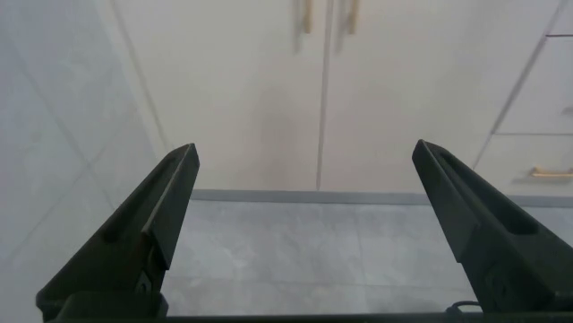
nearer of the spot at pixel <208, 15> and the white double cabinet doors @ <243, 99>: the spot at pixel <208, 15>
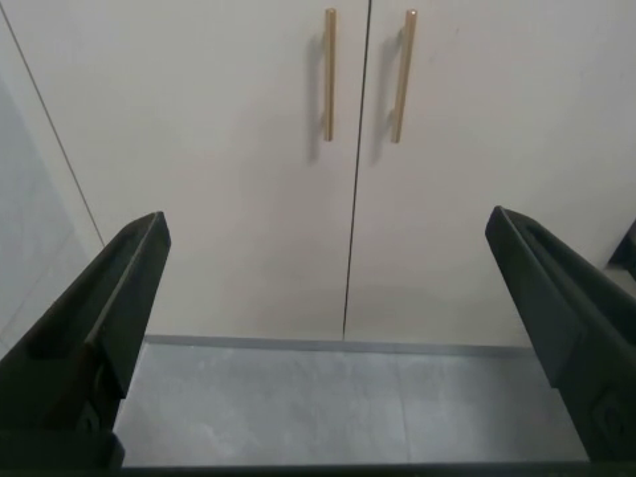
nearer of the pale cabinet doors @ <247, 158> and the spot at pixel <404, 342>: the pale cabinet doors @ <247, 158>
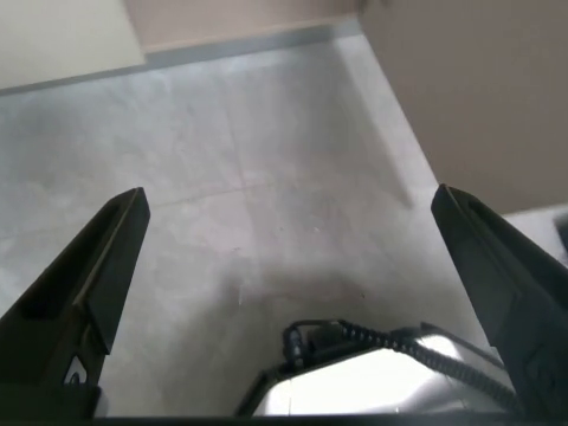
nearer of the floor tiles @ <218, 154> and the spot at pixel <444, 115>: the spot at pixel <444, 115>
